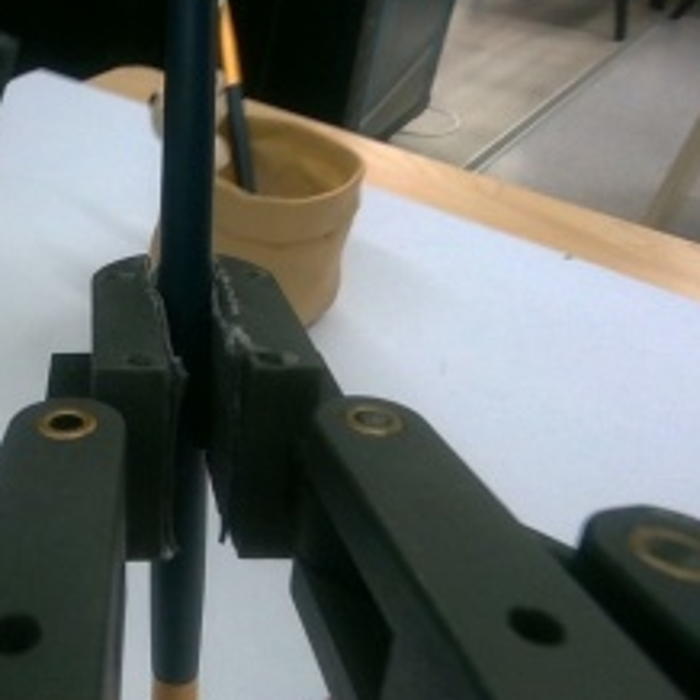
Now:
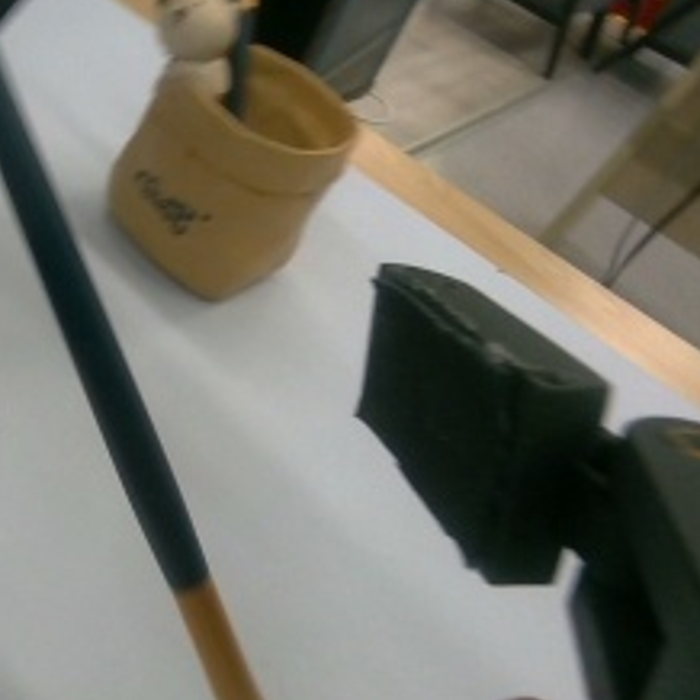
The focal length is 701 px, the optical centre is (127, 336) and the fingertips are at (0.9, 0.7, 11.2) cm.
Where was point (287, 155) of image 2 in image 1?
[295, 206]
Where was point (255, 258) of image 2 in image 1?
[302, 304]
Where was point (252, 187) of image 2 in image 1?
[270, 243]
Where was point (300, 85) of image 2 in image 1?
[301, 137]
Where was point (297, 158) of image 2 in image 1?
[305, 206]
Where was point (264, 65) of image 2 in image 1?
[264, 129]
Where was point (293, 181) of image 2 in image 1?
[310, 227]
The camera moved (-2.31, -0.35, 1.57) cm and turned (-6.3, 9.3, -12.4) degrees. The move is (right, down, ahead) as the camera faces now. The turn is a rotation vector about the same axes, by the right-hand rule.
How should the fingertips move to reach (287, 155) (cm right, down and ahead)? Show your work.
Same point in image 1: (295, 206)
Lens distortion: small
Corrected for the turn = (295, 206) rotated by (6.3, -9.3, 12.4) degrees = (213, 157)
Disparity in x = 213 - 287 = -74 px
Pixels from centre = 213 - 127 = 86 px
Depth = (focal length * move right - pixels from centre * move ahead) / disparity = (701 * (-2.31) - 86 * 1.57) / (-74) = (-1619.31 - 135.02) / (-74) = -1754.33 / (-74) = 23.7 cm
Right of the camera = (x - centre x) * depth / focal length = (287 - 127) * 23.7 / 701 = 5.4 cm
Down from the camera = (y - centre y) * depth / focal length = (155 - 336) * 23.7 / 701 = -6.1 cm
From the fingertips = (right, down, depth) - fingertips = (5.4, -6.1, 23.7) - (0.9, 0.7, 11.2) = (4.5, -6.8, 12.5) cm
If I closed now, would that point be between the fingertips? no
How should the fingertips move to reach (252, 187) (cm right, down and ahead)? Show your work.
Same point in image 1: (270, 243)
Lens distortion: small
Corrected for the turn = (270, 243) rotated by (6.3, -9.3, 12.4) degrees = (181, 187)
Disparity in x = 181 - 252 = -71 px
Pixels from centre = 181 - 127 = 54 px
Depth = (focal length * move right - pixels from centre * move ahead) / disparity = (701 * (-2.31) - 54 * 1.57) / (-71) = (-1619.31 - 84.78) / (-71) = -1704.09 / (-71) = 24.0 cm
Right of the camera = (x - centre x) * depth / focal length = (252 - 127) * 24.0 / 701 = 4.3 cm
Down from the camera = (y - centre y) * depth / focal length = (187 - 336) * 24.0 / 701 = -5.1 cm
From the fingertips = (right, down, depth) - fingertips = (4.3, -5.1, 24.0) - (0.9, 0.7, 11.2) = (3.4, -5.8, 12.8) cm
If I closed now, would that point be between the fingertips? no
